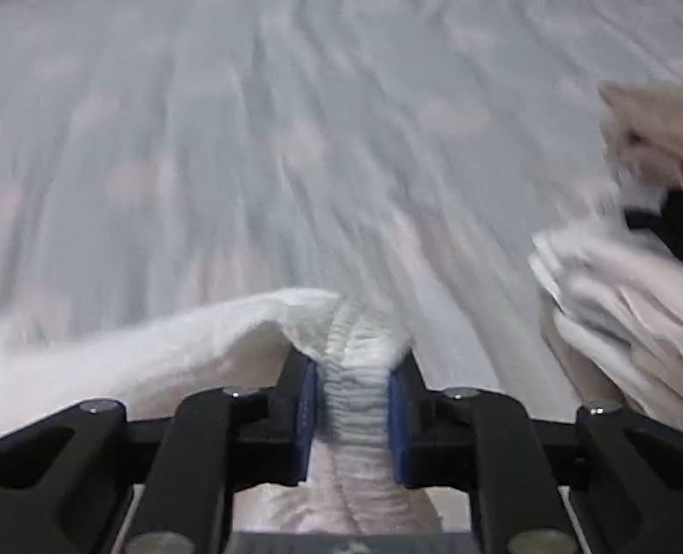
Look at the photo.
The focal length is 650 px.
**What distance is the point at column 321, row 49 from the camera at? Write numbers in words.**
Seventy-two centimetres

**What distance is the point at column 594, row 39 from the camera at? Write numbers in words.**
Sixty-nine centimetres

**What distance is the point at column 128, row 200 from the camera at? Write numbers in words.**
Fifty-three centimetres

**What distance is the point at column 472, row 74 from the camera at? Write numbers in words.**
Sixty-four centimetres

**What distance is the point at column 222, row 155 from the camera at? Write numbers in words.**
Fifty-six centimetres

